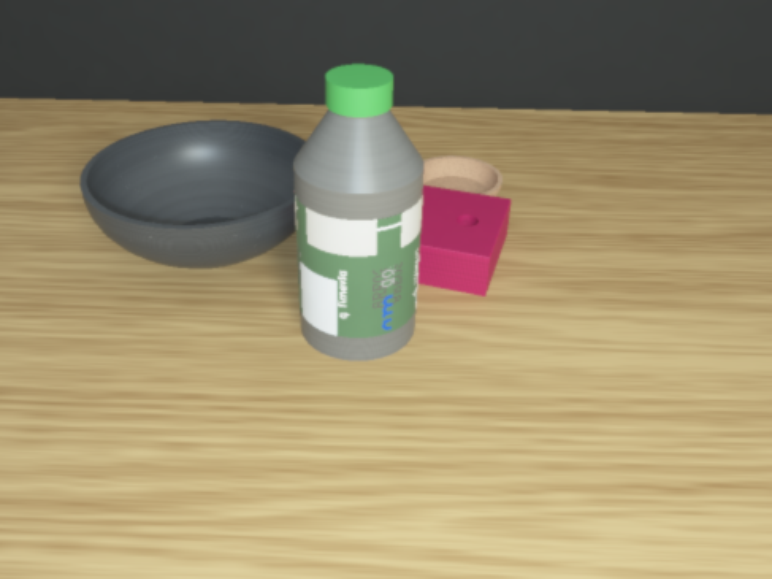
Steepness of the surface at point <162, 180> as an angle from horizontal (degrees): 48°
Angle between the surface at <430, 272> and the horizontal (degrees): 90°
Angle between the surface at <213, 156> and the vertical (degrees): 29°
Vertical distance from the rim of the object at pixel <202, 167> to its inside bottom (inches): 1.9 inches
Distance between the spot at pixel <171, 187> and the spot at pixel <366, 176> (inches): 8.3 inches
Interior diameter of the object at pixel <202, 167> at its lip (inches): 5.1 inches
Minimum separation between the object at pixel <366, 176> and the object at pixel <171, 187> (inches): 0.9 inches
